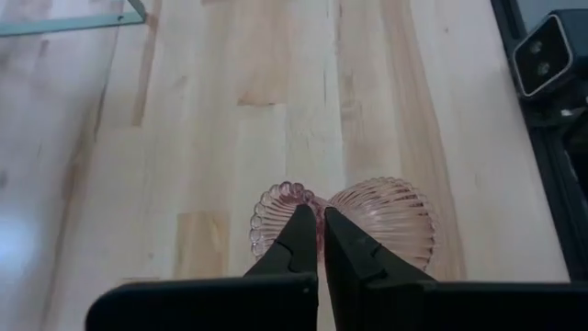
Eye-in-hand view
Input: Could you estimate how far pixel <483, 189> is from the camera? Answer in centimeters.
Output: 26.0 cm
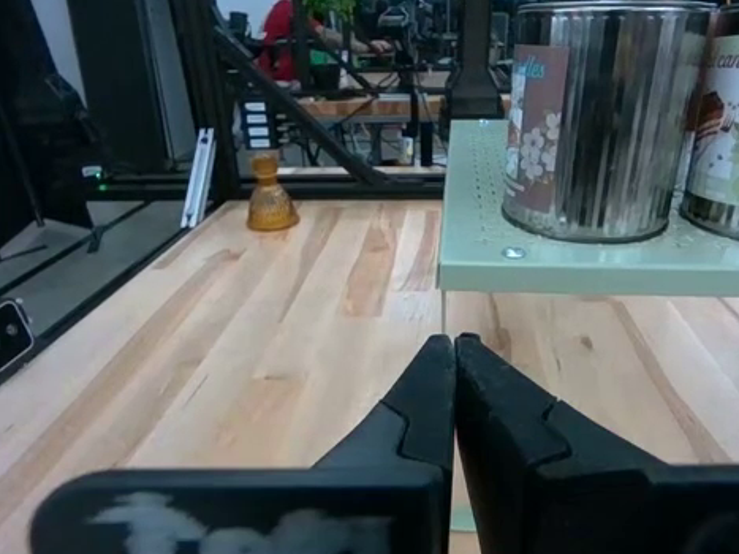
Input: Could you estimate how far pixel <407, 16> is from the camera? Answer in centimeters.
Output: 163.8 cm
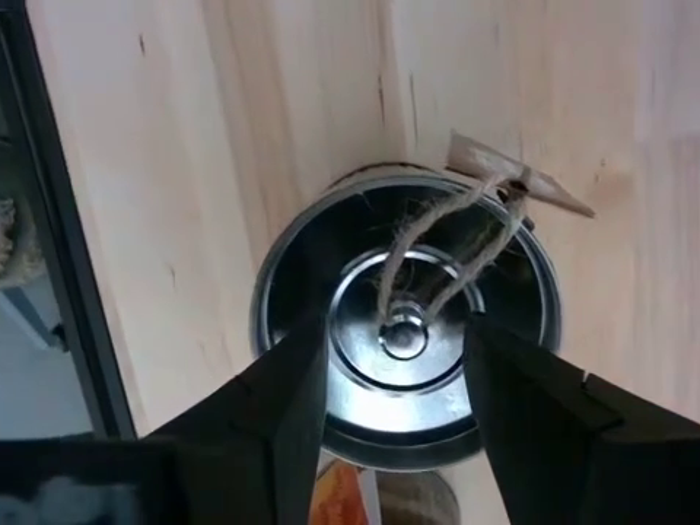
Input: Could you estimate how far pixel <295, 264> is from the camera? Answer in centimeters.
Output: 12.9 cm
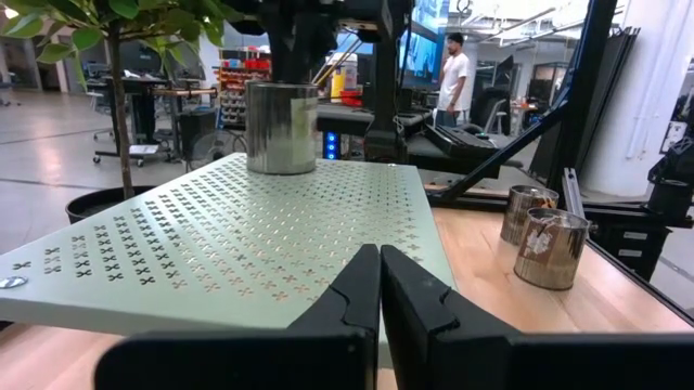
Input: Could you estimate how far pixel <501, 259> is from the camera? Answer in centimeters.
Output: 56.0 cm
